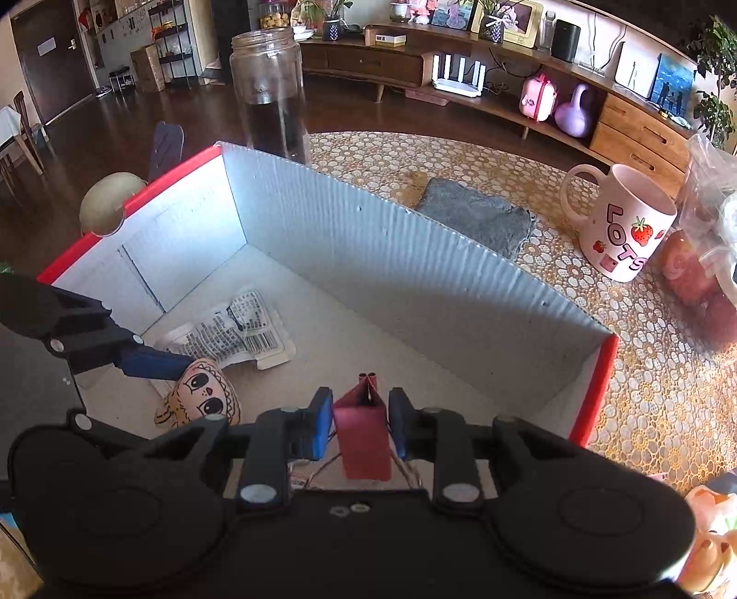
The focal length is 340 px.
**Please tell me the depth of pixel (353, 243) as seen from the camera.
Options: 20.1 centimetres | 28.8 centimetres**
20.1 centimetres

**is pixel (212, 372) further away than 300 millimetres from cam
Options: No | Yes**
No

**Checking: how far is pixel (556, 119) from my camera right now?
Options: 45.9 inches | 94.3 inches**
45.9 inches

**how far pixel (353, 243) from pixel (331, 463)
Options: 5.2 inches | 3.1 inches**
5.2 inches

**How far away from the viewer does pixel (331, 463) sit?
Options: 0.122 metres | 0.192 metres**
0.192 metres

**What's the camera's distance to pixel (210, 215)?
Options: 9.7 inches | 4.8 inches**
9.7 inches

